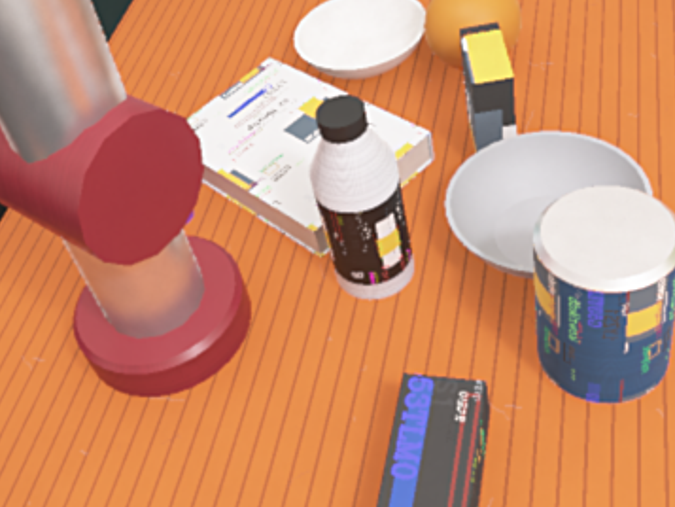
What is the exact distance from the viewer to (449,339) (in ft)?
1.958

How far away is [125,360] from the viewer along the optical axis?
23.01 inches

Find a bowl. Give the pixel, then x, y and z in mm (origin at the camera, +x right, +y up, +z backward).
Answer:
[362,33], at (22, 199, -830)

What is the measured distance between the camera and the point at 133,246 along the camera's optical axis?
0.511 metres

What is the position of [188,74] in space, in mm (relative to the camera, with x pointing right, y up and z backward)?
(-139, 166, -845)

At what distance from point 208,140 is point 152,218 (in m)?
0.226

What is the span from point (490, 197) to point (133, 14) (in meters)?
0.472

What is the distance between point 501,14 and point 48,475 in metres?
0.474

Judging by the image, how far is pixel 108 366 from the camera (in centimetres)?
58.7

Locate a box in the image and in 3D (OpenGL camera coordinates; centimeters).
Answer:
(488, 86), at (10.2, 11.3, -63.1)

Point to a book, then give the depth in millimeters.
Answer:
(280, 144), 710 millimeters

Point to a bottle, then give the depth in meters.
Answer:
(360, 201), 0.560 meters

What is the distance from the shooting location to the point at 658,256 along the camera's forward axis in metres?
0.474

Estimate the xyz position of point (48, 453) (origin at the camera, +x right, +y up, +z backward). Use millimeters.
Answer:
(-187, -129, -589)

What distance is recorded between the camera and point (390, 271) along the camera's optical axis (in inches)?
24.11

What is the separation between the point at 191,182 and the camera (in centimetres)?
53.0

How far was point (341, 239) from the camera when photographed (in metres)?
0.590

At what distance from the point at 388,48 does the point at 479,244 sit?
0.844 feet
